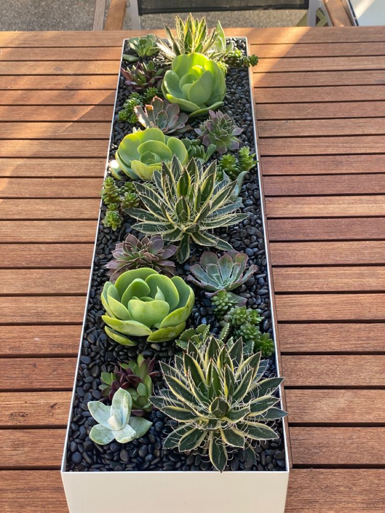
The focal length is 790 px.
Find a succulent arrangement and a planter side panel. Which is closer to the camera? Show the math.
Succulent arrangement: at (170, 231), depth ≈ 88.6 cm
Planter side panel: at (176, 492), depth ≈ 72.6 cm
Depths: 72.6 < 88.6
Closer to the camera: planter side panel
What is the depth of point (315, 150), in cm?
114.1
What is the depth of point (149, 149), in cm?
96.2
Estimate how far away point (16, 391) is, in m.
0.867
